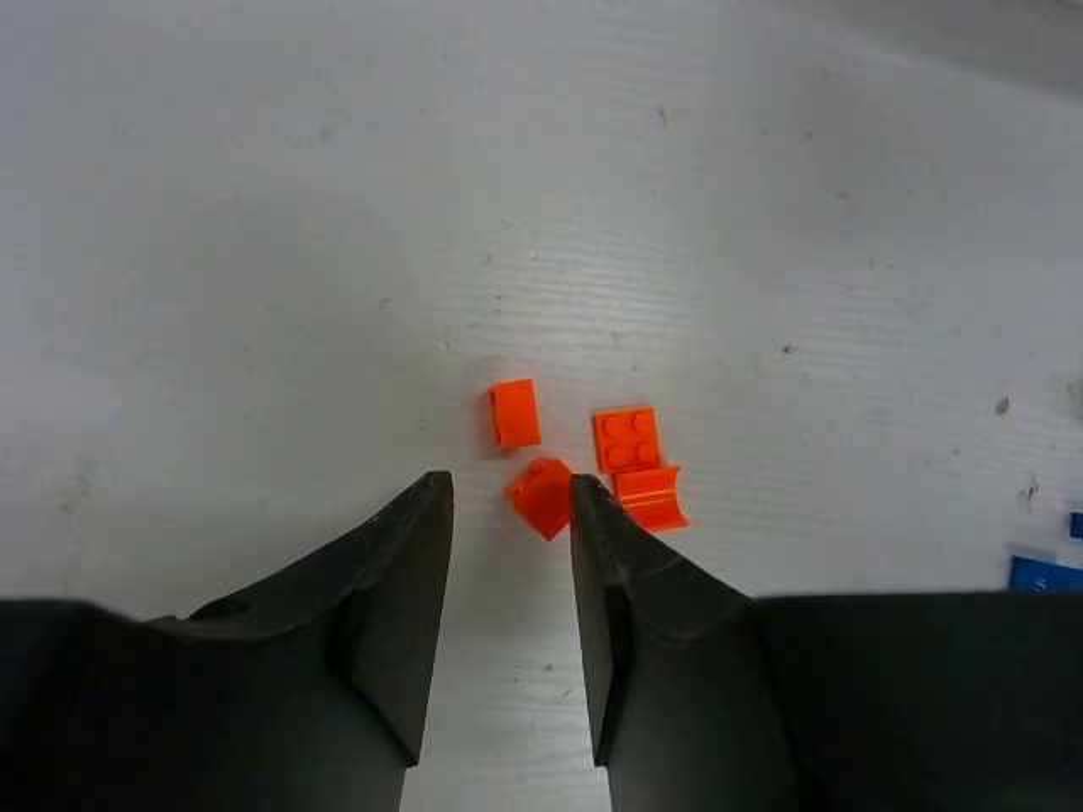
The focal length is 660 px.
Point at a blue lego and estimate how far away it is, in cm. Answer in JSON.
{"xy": [1033, 576], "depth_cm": 18.9}
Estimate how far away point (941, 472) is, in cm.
19.1
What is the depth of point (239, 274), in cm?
16.2
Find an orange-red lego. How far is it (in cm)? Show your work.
Pixel: (513, 401)
Opposite edges: (510, 380), (519, 448)
Size in the image = sqrt((519 - 510)^2 + (448 - 380)^2) = 69 px
Actual size: about 1.6 cm
Depth = focal length * actual size / size in the image = 660 * 1.6 / 69 = 15.3 cm
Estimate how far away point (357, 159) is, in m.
0.17
